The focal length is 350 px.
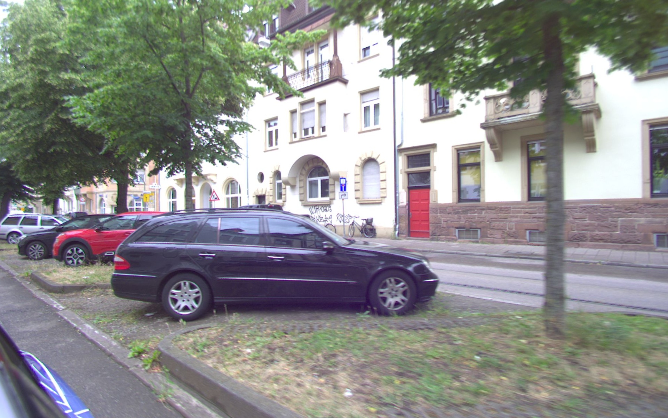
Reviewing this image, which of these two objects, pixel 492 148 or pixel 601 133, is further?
pixel 492 148

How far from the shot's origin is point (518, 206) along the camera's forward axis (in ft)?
43.0

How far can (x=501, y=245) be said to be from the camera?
42.9ft

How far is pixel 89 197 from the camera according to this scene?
159ft

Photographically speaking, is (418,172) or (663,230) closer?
(663,230)

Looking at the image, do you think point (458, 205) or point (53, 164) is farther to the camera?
point (458, 205)

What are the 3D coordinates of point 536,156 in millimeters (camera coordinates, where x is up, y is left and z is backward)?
(1852, -7777, -13019)

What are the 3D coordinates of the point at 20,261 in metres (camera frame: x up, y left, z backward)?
(-1.67, 9.92, -11.16)

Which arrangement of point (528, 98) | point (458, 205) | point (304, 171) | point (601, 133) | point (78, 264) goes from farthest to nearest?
point (304, 171)
point (458, 205)
point (601, 133)
point (78, 264)
point (528, 98)

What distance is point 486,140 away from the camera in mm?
13934

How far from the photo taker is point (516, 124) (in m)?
12.7

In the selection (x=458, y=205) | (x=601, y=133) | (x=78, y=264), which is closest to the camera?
(x=78, y=264)

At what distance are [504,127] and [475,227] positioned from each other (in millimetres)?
3968

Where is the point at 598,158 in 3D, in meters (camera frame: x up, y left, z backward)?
(1.60, -9.00, -11.57)

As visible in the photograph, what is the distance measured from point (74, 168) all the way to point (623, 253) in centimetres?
2059

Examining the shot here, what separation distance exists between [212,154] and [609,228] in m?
12.4

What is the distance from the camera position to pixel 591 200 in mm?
11651

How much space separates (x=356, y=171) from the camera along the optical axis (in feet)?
59.8

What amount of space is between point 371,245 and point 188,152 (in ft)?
15.3

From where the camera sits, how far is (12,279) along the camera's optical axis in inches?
315

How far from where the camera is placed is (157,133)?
674 centimetres

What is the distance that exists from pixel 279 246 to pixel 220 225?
2.94 ft

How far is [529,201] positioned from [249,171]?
17.7m
